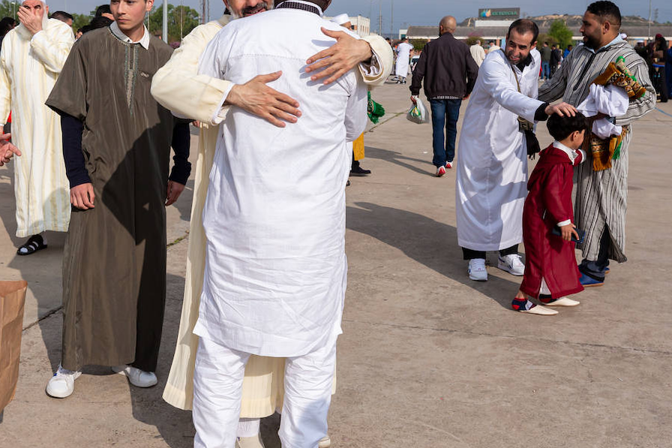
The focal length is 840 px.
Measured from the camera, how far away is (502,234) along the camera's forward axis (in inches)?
238

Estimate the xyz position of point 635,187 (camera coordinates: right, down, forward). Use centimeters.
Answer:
(334, -40, 965)

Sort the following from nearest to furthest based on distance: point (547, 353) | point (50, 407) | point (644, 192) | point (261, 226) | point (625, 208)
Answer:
1. point (261, 226)
2. point (50, 407)
3. point (547, 353)
4. point (625, 208)
5. point (644, 192)

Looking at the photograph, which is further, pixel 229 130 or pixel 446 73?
pixel 446 73

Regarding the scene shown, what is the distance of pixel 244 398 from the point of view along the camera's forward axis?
3.09 metres

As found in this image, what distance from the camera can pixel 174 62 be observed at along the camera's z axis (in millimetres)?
2771

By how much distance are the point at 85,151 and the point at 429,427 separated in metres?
1.93

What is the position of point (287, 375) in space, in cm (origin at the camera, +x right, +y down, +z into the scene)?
(-17, 53, 296)

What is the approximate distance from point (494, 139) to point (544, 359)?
210 cm

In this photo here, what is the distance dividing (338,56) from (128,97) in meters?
1.41

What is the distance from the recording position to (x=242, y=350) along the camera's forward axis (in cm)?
277

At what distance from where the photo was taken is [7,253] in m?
6.11

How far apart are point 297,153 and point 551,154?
292 centimetres

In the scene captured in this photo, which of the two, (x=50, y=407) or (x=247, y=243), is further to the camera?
(x=50, y=407)

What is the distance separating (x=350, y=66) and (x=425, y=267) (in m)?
3.69

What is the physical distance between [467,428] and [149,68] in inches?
82.8

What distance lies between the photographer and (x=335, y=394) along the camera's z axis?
3911 millimetres

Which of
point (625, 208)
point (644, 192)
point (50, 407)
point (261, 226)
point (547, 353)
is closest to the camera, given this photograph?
point (261, 226)

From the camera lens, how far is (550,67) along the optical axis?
29.1 m

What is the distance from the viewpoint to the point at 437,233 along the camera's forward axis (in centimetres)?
732

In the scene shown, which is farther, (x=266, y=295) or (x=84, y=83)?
(x=84, y=83)

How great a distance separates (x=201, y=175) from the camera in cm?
304

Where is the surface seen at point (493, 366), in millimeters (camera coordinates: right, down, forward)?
(790, 719, 4318)
